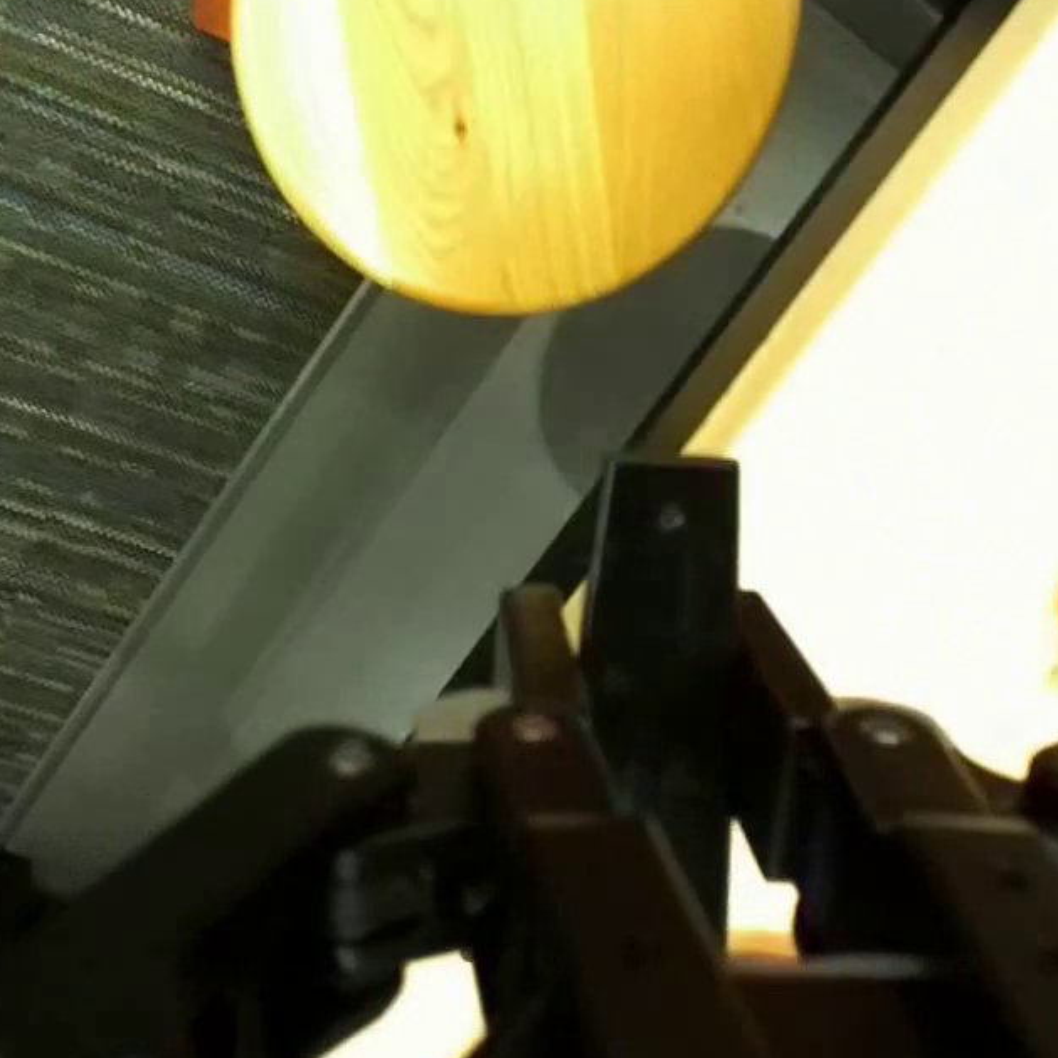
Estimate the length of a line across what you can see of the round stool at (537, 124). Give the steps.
True size ~ 31.8 cm
Opposite edges: (248, 124), (769, 124)
Size in pixels = 769 - 248 = 521 px
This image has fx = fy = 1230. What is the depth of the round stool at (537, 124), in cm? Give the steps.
Distance from the camera = focal length * true size / size in pixels = 1230 * 31.8 / 521 = 75.1 cm
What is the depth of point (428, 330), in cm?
146.1
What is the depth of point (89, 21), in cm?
132.5
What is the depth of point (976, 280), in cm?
46.7
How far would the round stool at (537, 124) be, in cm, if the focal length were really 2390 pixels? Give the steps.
Distance from the camera = focal length * true size / size in pixels = 2390 * 31.8 / 521 = 145.9 cm
